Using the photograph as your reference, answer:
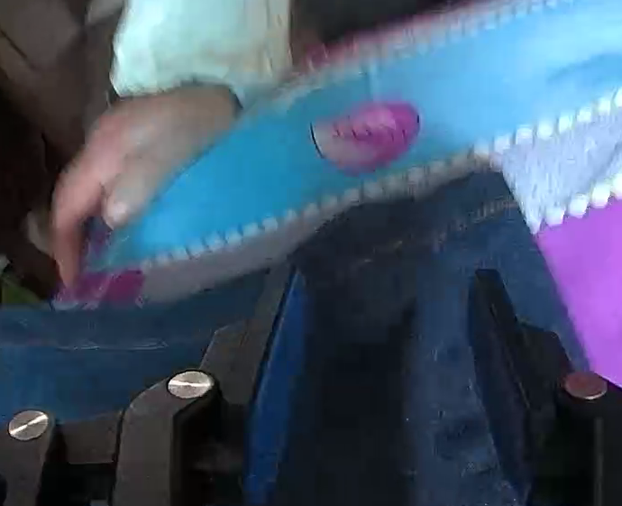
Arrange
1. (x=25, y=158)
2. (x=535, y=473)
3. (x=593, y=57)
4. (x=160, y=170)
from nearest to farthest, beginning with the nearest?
(x=535, y=473) → (x=593, y=57) → (x=160, y=170) → (x=25, y=158)

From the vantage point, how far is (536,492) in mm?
72

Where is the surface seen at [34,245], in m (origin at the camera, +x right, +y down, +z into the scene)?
(-0.601, 0.010, 1.105)

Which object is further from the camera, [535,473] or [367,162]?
[367,162]

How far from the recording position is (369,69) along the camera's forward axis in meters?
0.222

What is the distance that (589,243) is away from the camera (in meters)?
0.147

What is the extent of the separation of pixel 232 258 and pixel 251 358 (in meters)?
0.110

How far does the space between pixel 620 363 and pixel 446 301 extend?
5.1 centimetres

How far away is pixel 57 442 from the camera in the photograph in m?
0.079

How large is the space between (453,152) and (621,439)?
0.431 feet

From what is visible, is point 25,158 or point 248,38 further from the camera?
point 25,158

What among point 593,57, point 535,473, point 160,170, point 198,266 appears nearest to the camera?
point 535,473

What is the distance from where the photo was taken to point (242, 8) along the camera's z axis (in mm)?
269

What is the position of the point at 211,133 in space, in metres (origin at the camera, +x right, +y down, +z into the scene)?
(-0.048, -0.055, 0.256)

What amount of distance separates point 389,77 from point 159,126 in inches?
4.69

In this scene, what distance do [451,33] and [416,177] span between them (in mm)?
70

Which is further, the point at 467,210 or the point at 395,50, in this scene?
the point at 395,50

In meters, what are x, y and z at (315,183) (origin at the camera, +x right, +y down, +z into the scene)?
(0.001, -0.026, 0.205)

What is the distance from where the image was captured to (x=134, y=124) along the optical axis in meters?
0.270

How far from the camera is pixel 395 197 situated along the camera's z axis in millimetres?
179

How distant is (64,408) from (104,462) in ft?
0.305

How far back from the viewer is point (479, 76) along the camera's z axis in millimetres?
192

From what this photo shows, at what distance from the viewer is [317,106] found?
0.740 feet
